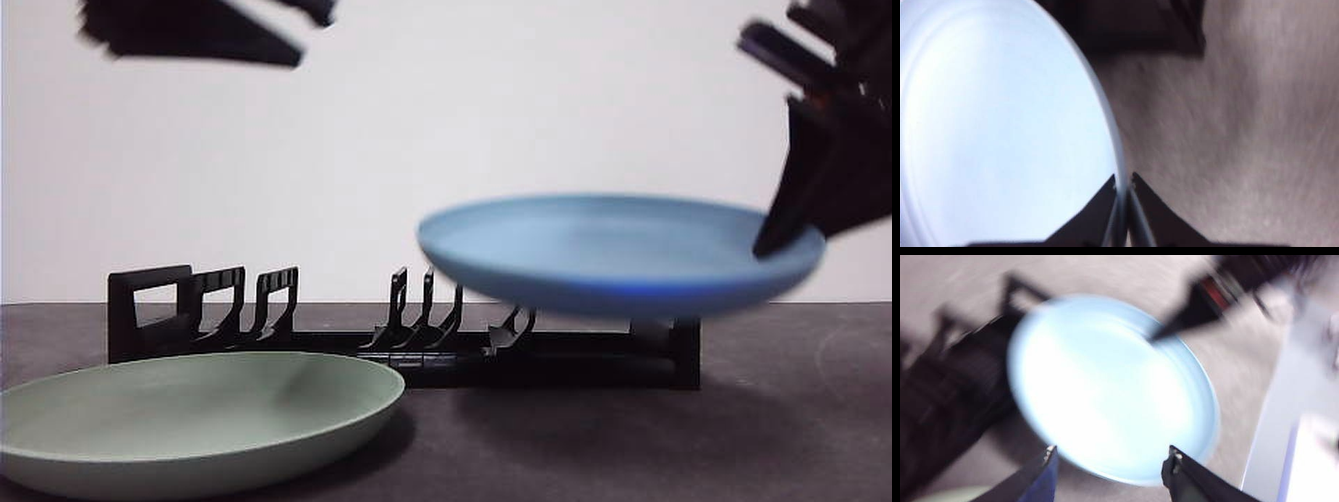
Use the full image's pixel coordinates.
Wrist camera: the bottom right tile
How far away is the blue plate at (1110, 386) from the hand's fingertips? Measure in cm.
22.2 centimetres
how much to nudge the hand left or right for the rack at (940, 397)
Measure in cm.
14.6 centimetres to the left
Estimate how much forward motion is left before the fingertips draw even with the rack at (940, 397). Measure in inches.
5.8 inches
